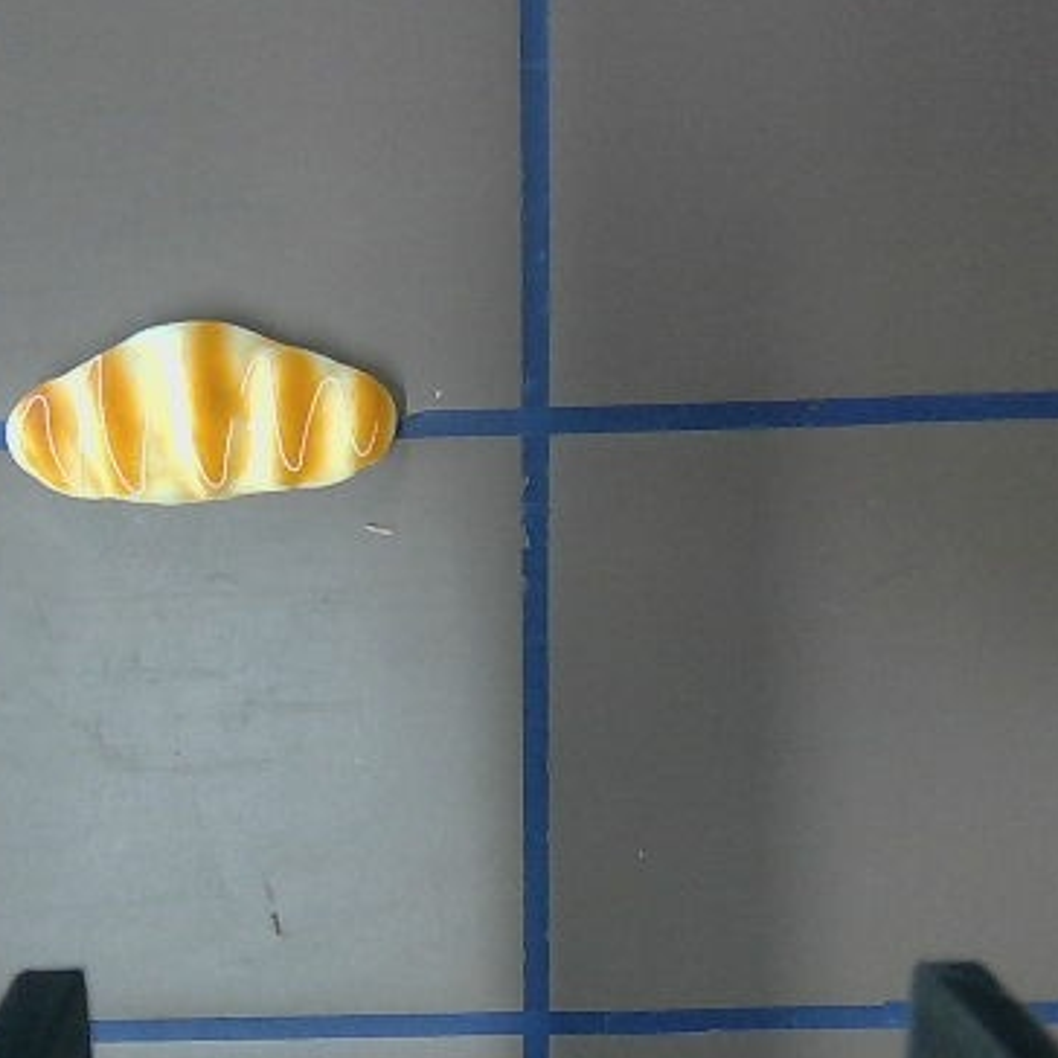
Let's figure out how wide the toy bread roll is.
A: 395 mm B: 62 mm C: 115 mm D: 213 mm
B

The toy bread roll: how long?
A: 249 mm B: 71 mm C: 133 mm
C

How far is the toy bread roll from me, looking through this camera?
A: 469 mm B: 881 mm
A

